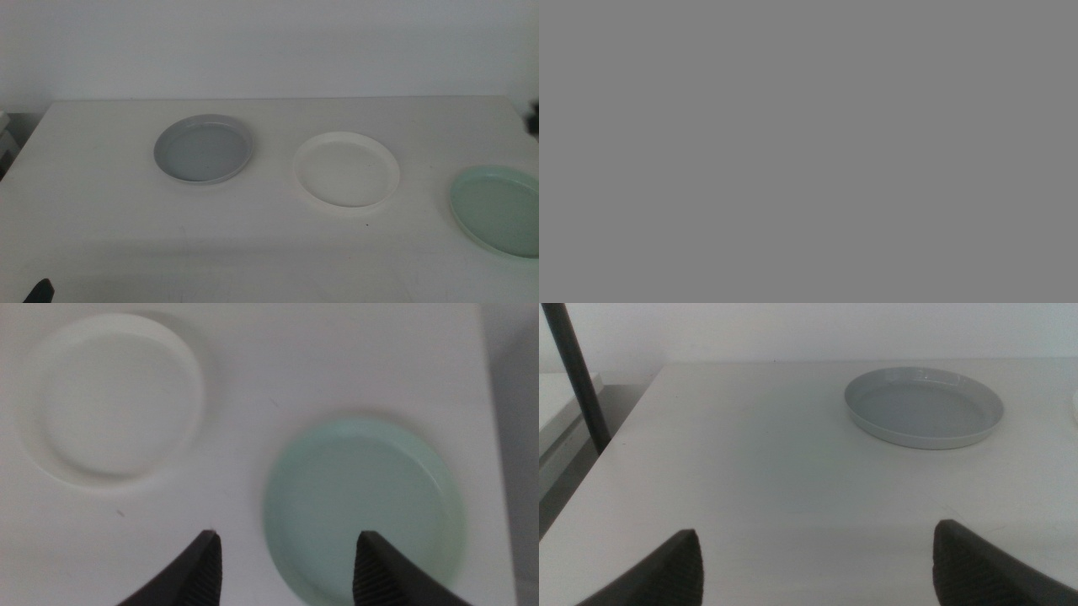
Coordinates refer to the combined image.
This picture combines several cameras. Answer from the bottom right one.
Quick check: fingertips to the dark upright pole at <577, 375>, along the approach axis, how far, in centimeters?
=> Something like 30.3 cm.
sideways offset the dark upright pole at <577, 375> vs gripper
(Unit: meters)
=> 0.243 m to the left, roughly.
